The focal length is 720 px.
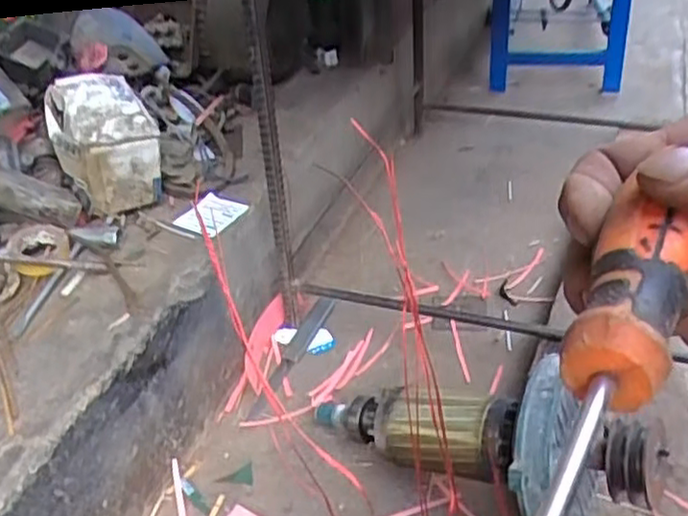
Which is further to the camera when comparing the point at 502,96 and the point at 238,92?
the point at 502,96

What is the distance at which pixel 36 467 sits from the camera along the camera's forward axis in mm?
590

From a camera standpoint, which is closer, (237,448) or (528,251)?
(237,448)

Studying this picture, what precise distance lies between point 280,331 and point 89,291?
11.05 inches

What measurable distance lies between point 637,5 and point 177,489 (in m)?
1.253

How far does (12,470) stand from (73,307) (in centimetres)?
21.4

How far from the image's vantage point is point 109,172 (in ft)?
2.797

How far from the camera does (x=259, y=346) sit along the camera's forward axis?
3.178ft

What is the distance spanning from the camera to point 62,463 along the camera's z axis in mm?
618

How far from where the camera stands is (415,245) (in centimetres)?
110.7

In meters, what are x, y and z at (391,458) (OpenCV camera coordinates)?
(0.048, 0.205, 0.735)

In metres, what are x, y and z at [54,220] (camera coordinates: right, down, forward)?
(-0.336, -0.044, 0.836)

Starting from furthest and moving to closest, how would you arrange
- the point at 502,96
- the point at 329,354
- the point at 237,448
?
the point at 502,96 > the point at 329,354 > the point at 237,448

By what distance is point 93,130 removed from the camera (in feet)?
2.879

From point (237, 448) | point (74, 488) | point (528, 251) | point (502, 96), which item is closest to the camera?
point (74, 488)

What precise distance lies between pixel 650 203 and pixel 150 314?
0.604 meters

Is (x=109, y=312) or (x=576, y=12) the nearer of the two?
(x=109, y=312)

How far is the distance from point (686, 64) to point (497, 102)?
0.697 meters

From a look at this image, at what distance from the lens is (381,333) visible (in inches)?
36.76

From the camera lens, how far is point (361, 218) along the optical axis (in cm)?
109.2

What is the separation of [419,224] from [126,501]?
2.029 ft

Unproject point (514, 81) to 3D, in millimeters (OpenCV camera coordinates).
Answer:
(335, -348, 1415)

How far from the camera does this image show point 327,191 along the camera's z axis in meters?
1.061
